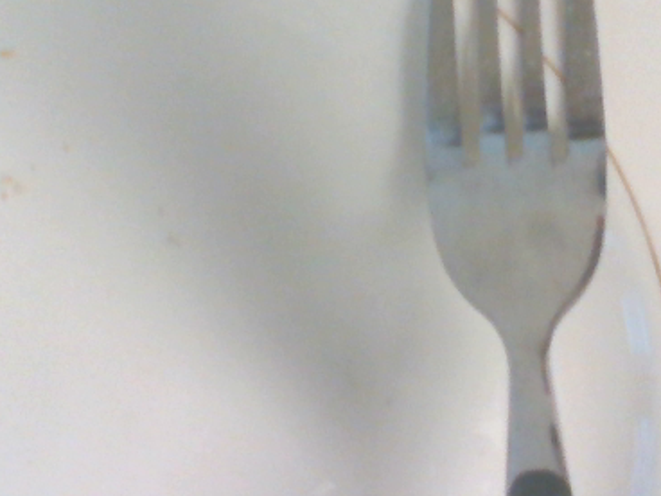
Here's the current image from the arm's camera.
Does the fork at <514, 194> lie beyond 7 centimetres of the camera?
Yes.
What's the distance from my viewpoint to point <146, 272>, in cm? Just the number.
16.9
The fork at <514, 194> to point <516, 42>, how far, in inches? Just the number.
0.9
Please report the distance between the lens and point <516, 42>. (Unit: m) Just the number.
0.166
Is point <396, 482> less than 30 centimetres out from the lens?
Yes.
